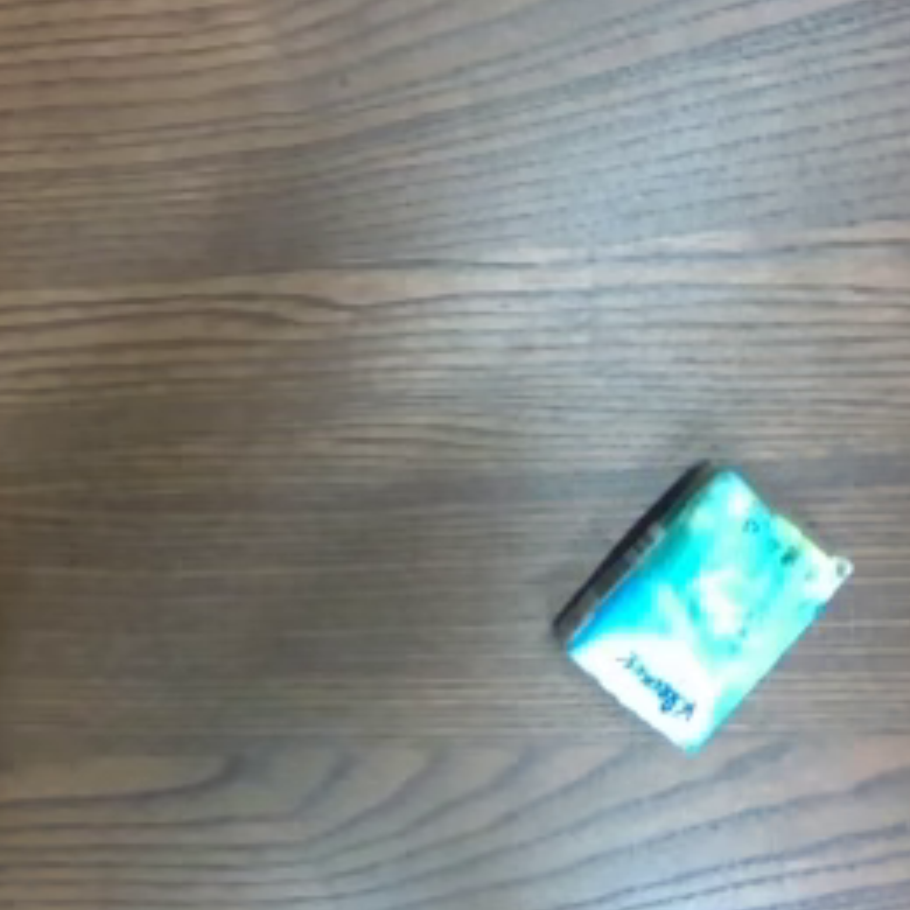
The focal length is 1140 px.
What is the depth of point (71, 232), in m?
0.377
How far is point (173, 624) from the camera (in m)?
0.384
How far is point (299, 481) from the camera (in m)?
0.375
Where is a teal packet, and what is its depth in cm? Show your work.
Location: (701, 600)
Edges: (618, 699), (774, 515)
Size in pixels = √((774 - 618)² + (699 - 515)²) = 241 px
Physical size ≈ 7.2 cm
Distance from the camera = focal length × physical size / size in pixels = 1140 × 7.2 / 241 = 34.1 cm
